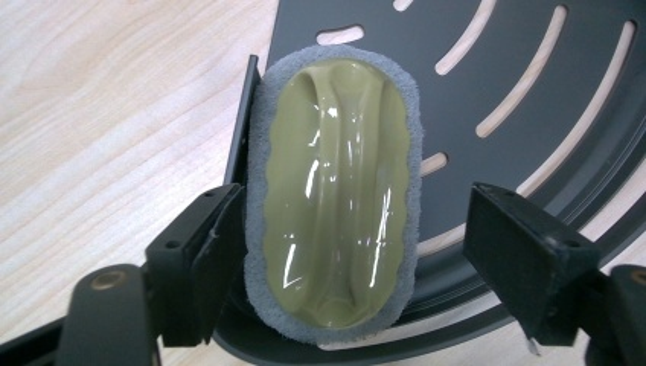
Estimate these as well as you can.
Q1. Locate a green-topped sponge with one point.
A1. x=335, y=199

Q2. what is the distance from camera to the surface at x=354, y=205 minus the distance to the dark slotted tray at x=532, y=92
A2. -47 mm

